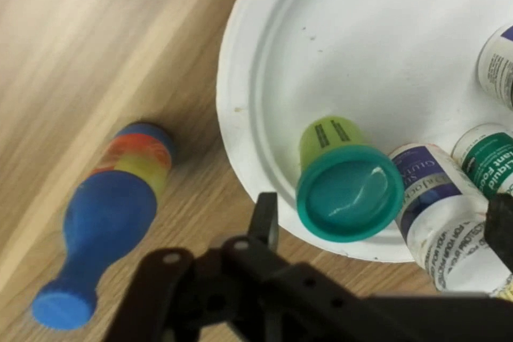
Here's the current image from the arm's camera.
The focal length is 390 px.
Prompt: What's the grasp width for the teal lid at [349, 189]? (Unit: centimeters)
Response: around 4.7 centimeters

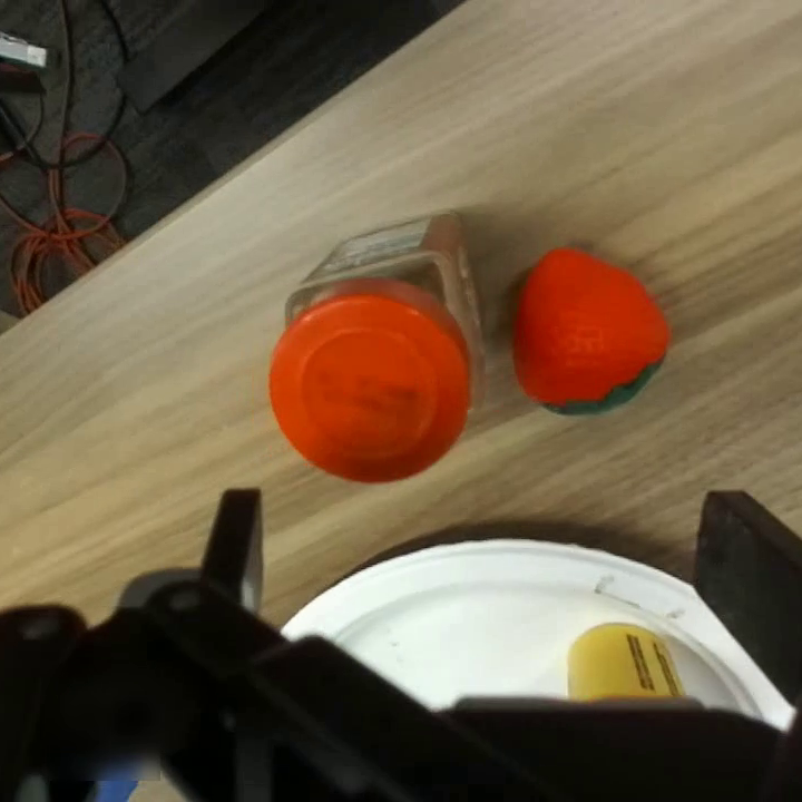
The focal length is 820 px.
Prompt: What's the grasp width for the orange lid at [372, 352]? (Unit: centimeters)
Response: around 4.3 centimeters

